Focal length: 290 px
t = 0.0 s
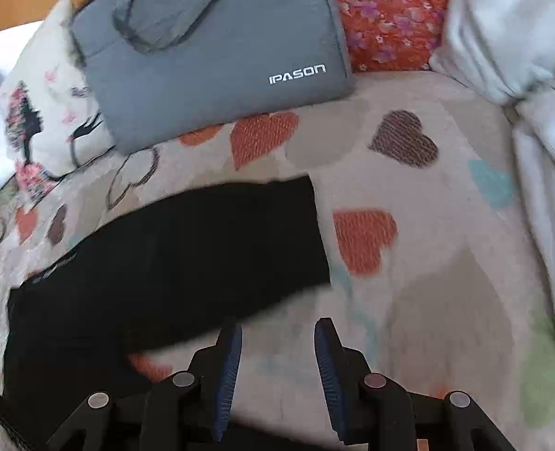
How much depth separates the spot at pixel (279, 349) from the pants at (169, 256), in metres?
0.067 m more distance.
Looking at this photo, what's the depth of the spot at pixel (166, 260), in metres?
About 0.269 m from the camera.
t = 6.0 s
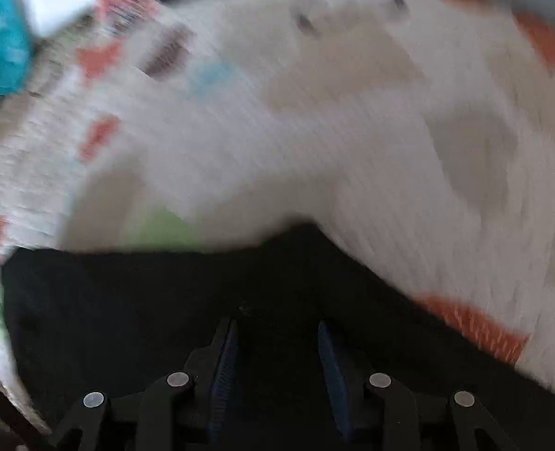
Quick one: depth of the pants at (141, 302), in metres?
I'd estimate 0.151 m.
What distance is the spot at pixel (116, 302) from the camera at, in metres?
Maybe 0.155 m.
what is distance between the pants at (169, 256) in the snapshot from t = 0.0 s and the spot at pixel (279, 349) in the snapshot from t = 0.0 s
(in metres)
roughly 0.143 m
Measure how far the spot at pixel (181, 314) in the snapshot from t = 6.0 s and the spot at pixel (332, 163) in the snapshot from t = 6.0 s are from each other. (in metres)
Around 0.117 m, point to point.
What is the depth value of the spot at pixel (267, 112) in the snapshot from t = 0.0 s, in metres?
Its depth is about 0.347 m.
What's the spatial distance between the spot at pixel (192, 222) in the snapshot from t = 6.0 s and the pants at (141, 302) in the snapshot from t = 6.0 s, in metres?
Roughly 0.060 m in a straight line.
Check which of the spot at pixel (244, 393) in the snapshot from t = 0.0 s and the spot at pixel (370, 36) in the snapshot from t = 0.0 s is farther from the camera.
Looks like the spot at pixel (370, 36) in the snapshot from t = 0.0 s.
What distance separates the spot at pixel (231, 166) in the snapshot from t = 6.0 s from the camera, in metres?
Close to 0.183 m.
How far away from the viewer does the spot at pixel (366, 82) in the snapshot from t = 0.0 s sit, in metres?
Roughly 0.330 m from the viewpoint.
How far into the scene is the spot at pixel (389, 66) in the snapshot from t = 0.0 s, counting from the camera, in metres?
Maybe 0.384 m.
